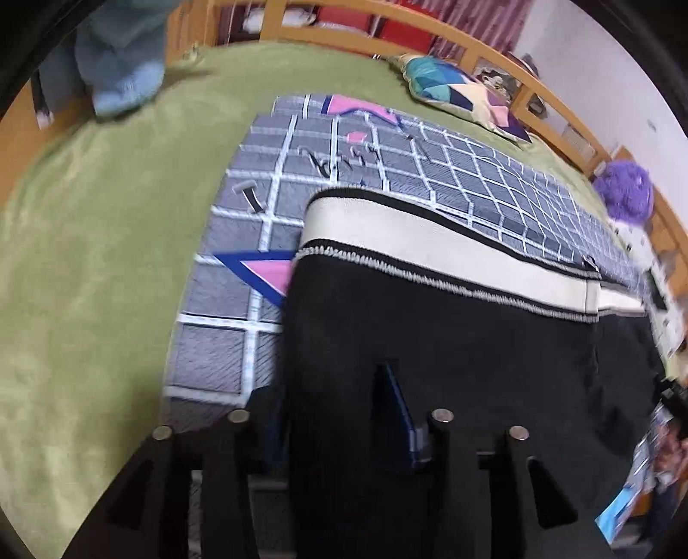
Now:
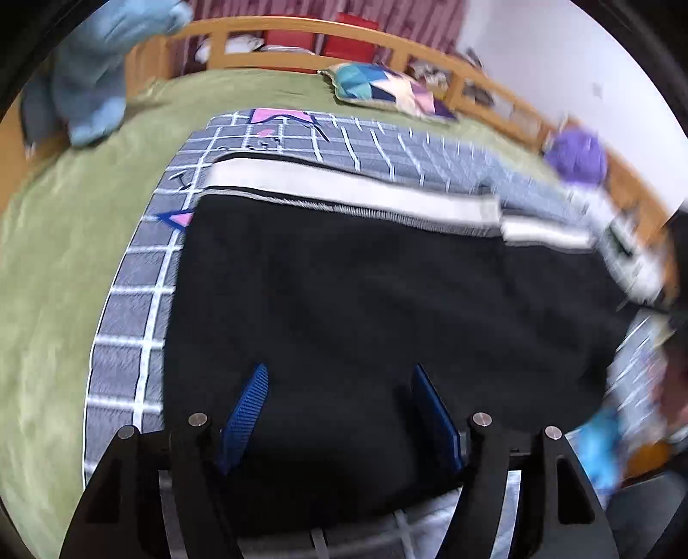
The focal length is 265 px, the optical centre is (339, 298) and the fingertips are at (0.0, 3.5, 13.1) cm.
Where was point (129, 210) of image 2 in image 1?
[172, 230]
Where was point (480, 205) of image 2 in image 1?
[586, 285]
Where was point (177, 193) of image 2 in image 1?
[248, 218]
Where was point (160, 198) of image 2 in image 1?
[224, 224]
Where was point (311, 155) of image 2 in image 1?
[422, 188]
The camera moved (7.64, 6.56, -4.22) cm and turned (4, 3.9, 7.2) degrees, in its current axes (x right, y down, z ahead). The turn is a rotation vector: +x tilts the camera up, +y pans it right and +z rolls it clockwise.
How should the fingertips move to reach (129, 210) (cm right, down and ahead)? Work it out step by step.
In image 1: (172, 230)
Lens distortion: too large to triangulate
Estimated depth ~ 18.4 cm
Right of the camera ~ -20.3 cm
Down from the camera ~ -8.5 cm
From the fingertips = (right, down, depth) - fingertips = (-20.3, -8.5, 18.4) - (0.0, 3.5, 13.1) = (-20.3, -12.0, 5.3) cm
Is that point where the fingertips would close? no
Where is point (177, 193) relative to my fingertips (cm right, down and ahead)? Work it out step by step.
In image 1: (248, 218)
Lens distortion: too large to triangulate
Estimated depth ~ 19.9 cm
Right of the camera ~ -15.2 cm
Down from the camera ~ -9.8 cm
From the fingertips = (right, down, depth) - fingertips = (-15.2, -9.8, 19.9) - (0.0, 3.5, 13.1) = (-15.2, -13.3, 6.8) cm
Is that point where the fingertips would close? no
